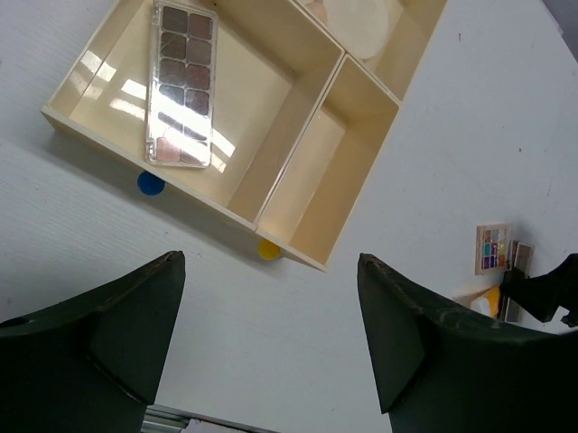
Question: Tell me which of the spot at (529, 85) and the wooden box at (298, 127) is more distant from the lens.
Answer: spot at (529, 85)

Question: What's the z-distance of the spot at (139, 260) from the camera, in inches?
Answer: 11.5

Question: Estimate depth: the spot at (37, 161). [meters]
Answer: 0.256

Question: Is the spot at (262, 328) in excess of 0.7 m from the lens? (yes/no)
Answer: No

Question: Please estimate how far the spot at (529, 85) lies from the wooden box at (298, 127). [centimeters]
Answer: 46.8

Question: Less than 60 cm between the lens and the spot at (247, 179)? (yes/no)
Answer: Yes

